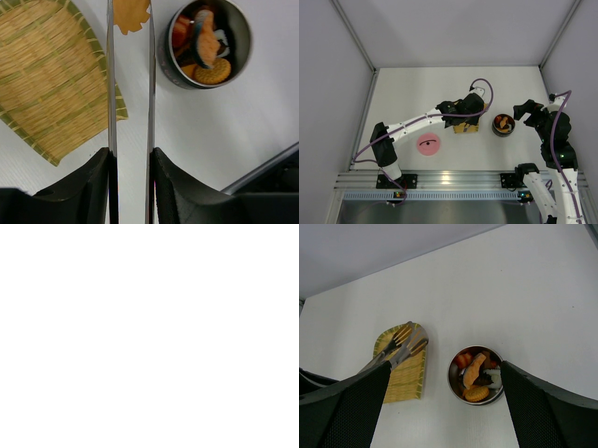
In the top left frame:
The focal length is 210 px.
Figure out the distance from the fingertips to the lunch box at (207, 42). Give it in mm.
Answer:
203 mm.
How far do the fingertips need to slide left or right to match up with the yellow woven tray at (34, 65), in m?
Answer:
Left 0.137 m.
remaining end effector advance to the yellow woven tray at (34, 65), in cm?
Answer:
17.4 cm.
